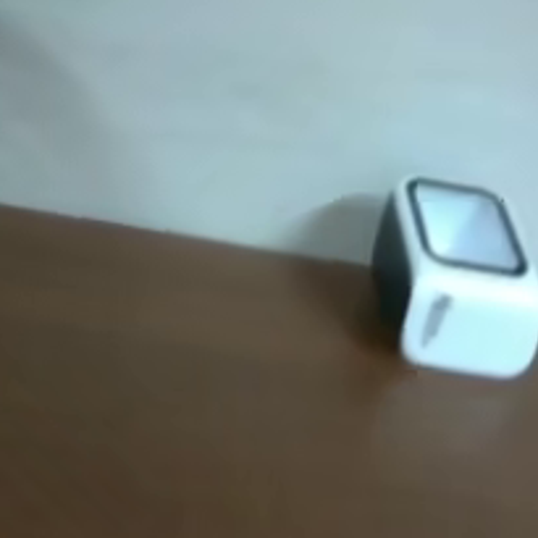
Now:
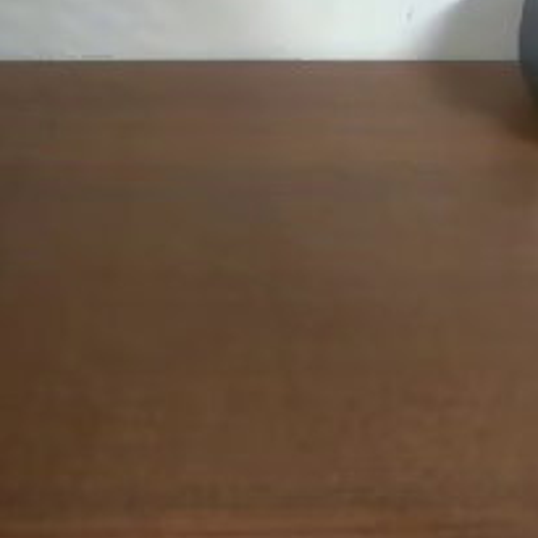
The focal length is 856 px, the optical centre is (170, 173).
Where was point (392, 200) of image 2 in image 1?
[240, 387]
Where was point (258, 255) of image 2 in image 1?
[107, 426]
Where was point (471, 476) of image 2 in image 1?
out of view
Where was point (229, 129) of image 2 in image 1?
[97, 293]
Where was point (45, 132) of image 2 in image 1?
out of view
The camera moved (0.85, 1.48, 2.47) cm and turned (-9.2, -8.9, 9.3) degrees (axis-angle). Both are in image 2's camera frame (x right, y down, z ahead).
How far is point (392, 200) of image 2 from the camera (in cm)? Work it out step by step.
Match in image 1: (240, 387)
Lens distortion: small
Corrected for the turn = (240, 387) rotated by (9.2, 8.9, -9.3) degrees = (396, 225)
Disparity in y = 225 - 200 = 25 px
Pixels from centre = 225 - 173 = 52 px
Depth = (focal length × move down - pixels from centre × move ahead) / disparity = (856 × 1.48 - 52 × 2.47) / 25 = (1266.88 - 128.44) / 25 = 1138.44 / 25 = 45.5 cm
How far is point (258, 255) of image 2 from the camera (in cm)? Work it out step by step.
Match in image 1: (107, 426)
Lens distortion: small
Corrected for the turn = (107, 426) rotated by (9.2, 8.9, -9.3) degrees = (269, 279)
Disparity in y = 279 - 255 = 24 px
Pixels from centre = 279 - 173 = 106 px
Depth = (focal length × move down - pixels from centre × move ahead) / disparity = (856 × 1.48 - 106 × 2.47) / 24 = (1266.88 - 261.82) / 24 = 1005.06 / 24 = 41.9 cm
